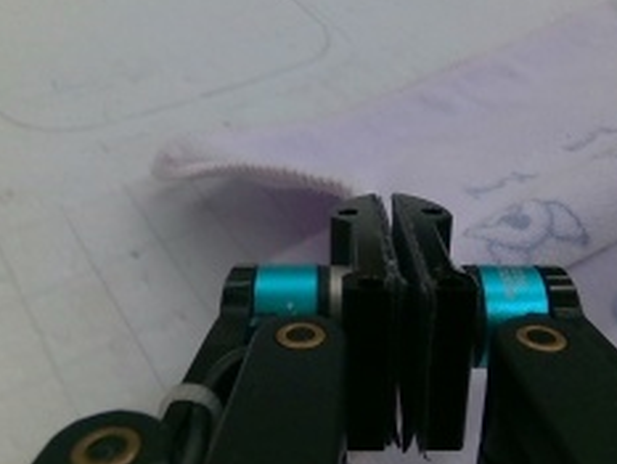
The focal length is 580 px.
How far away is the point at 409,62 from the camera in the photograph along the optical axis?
255 millimetres

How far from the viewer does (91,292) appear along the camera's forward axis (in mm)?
157

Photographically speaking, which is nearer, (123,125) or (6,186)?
(6,186)

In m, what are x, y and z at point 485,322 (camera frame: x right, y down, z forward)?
(0.026, 0.013, 0.083)

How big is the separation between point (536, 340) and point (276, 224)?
0.118 meters

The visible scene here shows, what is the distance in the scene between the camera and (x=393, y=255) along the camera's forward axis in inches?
3.76

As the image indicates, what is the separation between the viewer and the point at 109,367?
0.144 metres

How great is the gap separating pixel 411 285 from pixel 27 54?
195 mm

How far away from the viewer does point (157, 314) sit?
0.511 ft

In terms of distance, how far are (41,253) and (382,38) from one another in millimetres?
179

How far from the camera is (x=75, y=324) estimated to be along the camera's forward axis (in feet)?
0.493

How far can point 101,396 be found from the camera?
5.49 inches

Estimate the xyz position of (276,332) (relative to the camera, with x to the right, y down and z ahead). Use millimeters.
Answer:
(-4, 13, 73)

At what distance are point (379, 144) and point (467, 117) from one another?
4.6 centimetres

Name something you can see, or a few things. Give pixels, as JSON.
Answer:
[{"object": "towel", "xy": [615, 125]}]

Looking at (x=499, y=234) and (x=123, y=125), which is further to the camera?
(x=123, y=125)

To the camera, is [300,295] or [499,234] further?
[499,234]

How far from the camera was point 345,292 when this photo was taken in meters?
0.082
